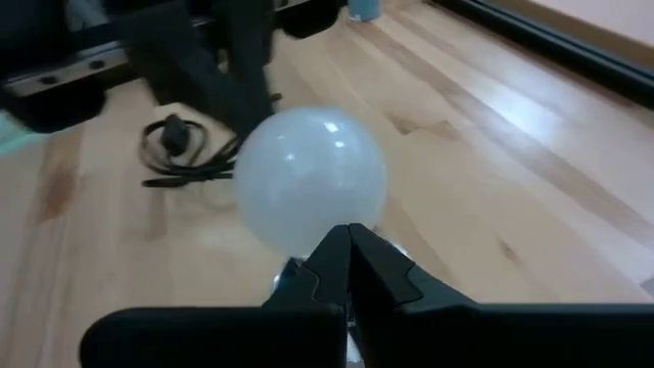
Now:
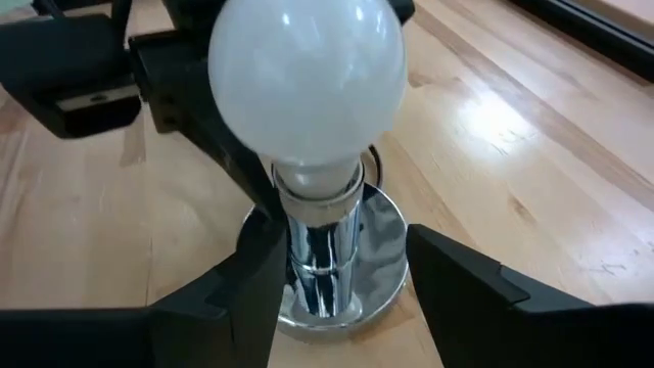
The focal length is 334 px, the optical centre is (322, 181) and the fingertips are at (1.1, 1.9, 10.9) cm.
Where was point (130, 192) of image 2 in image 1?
[157, 266]
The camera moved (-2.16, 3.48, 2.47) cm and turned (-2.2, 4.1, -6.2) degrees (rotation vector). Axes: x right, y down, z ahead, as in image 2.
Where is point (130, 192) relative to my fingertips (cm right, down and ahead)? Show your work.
In image 1: (157, 266)
Lens distortion: small
Corrected for the turn = (157, 266) rotated by (2.2, -4.1, 6.2) degrees = (120, 235)
Shift in y = 235 - 192 = 43 px
Pixels from centre = 235 - 181 = 54 px
Depth = (focal length * move down - pixels from centre * move ahead) / shift = (334 * 3.48 - 54 * 2.47) / 43 = (1162.32 - 133.38) / 43 = 1028.94 / 43 = 23.9 cm
Right of the camera ≈ -13.9 cm
Down from the camera ≈ 0.8 cm
Offset = (right, down, depth) - fingertips = (-13.9, 0.8, 23.9) - (1.1, 1.9, 10.9) = (-15.0, -1.1, 13.0) cm
Between the fingers? no
